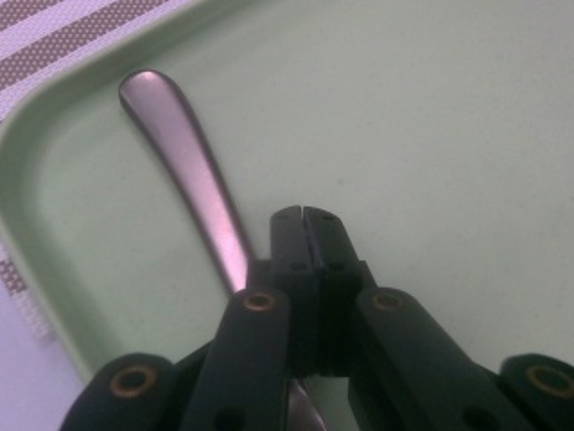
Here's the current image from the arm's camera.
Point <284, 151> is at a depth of 4.8 in.
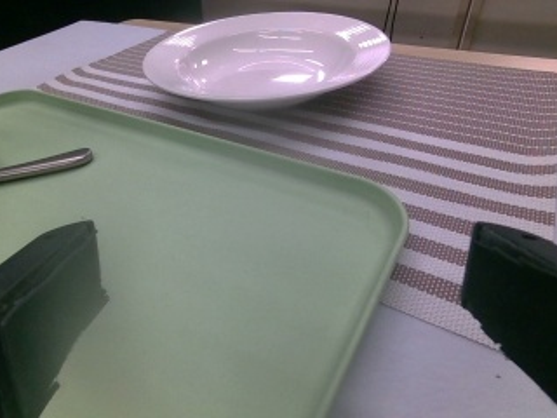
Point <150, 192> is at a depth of 8.8 in.
